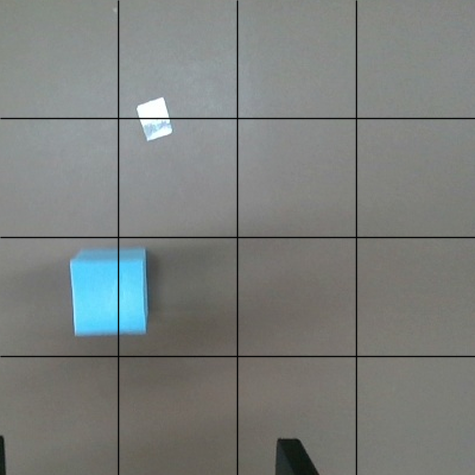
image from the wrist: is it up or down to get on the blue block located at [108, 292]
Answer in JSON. {"result": "up"}
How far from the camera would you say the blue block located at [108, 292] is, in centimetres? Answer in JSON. {"result_cm": 38.3}
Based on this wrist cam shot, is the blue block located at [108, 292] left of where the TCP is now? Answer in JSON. {"result": true}
